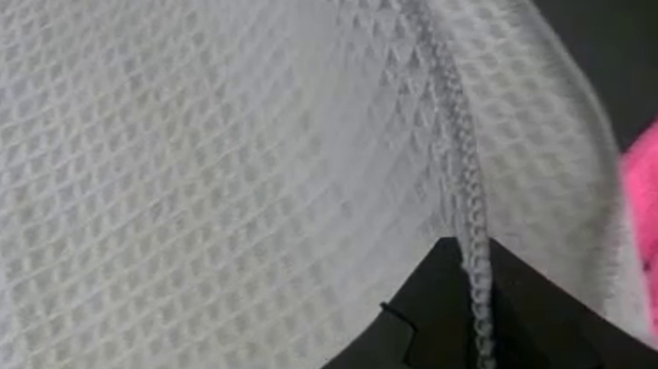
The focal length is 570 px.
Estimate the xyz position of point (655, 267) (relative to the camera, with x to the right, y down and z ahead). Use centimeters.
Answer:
(8.6, 2.2, 14.1)

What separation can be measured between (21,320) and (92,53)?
92 millimetres

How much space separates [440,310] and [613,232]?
0.095 metres

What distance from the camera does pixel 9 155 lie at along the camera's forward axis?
0.201 meters

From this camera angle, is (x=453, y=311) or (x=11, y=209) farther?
(x=11, y=209)

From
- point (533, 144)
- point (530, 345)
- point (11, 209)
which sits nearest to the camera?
point (530, 345)

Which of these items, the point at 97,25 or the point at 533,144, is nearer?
the point at 533,144

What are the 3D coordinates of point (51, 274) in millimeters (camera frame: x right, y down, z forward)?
(-82, 27, 184)

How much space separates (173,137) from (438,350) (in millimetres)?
149

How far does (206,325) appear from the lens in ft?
0.559

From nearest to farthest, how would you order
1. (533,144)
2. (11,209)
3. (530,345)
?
1. (530,345)
2. (533,144)
3. (11,209)

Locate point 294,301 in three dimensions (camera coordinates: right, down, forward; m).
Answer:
(-0.009, 0.032, 0.163)

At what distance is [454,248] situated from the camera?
95 mm

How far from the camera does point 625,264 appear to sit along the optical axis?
140 millimetres

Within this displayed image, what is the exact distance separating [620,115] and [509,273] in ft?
0.334

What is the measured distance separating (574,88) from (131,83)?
14.6 cm

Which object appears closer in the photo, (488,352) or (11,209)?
(488,352)

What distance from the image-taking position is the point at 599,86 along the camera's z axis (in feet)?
0.534

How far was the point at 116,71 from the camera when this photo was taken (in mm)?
207

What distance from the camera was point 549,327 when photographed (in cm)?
6.6

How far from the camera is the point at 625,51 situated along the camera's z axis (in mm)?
163

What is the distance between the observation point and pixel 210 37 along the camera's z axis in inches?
7.83

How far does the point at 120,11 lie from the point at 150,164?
6.3 cm
